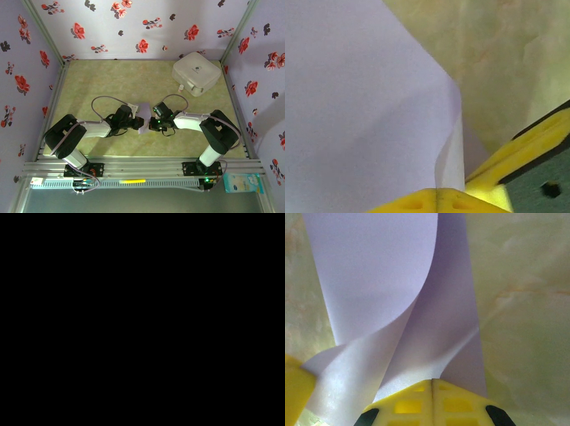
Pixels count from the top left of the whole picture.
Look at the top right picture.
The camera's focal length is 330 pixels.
[request] Along the tool's pointing axis, how far past the tip is the sheet at (x=292, y=93)?
[reply] around 34 mm
[request] Looking at the image, does the sheet at (x=292, y=93) sit to the right of the end effector?
[reply] no
[request] What's the image-vertical offset of the sheet at (x=292, y=93) from the gripper's line in the wrist camera?
[reply] 10 mm up
